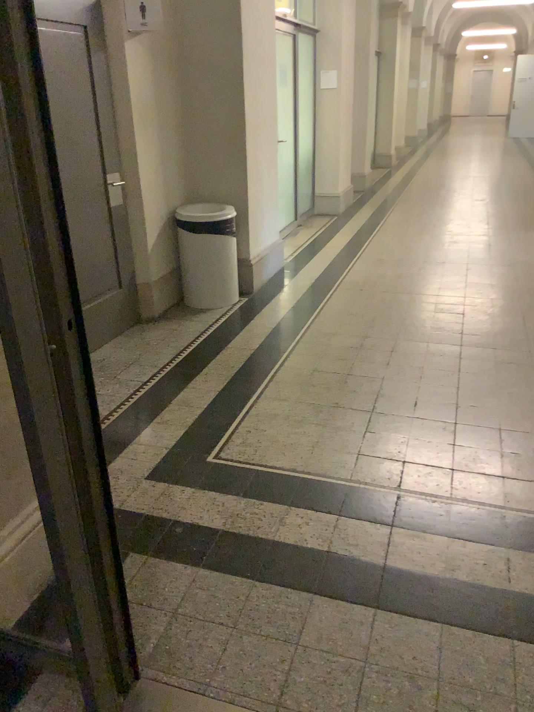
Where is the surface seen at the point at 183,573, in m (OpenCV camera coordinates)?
(-0.28, 0.76, 2.00)

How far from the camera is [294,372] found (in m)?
3.44

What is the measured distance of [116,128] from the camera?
3.71m

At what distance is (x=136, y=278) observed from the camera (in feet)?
13.5

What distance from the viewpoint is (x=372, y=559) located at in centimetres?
204

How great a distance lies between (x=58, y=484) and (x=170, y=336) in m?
2.88

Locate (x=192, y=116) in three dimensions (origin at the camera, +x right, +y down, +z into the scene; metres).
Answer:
(-0.57, -1.77, 4.52)

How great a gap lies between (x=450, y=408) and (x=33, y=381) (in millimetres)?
2366

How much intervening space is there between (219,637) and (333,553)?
51 centimetres

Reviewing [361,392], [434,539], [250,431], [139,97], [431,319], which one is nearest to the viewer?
[434,539]

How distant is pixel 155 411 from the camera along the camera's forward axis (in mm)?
3045

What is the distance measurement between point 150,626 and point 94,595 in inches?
21.6

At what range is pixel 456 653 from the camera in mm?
1692

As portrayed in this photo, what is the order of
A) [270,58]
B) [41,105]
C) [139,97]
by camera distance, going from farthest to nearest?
[270,58] → [139,97] → [41,105]

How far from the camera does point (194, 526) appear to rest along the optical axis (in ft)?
7.32

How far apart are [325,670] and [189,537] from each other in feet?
2.35

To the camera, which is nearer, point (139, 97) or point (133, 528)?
point (133, 528)

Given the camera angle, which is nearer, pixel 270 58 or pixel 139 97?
pixel 139 97

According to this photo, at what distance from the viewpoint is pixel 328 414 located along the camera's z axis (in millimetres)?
2982

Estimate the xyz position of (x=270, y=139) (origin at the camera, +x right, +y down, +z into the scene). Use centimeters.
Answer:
(3, -173, 486)

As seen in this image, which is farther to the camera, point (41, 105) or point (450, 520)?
point (450, 520)

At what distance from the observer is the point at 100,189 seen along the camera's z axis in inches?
148

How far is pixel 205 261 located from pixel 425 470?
248 centimetres
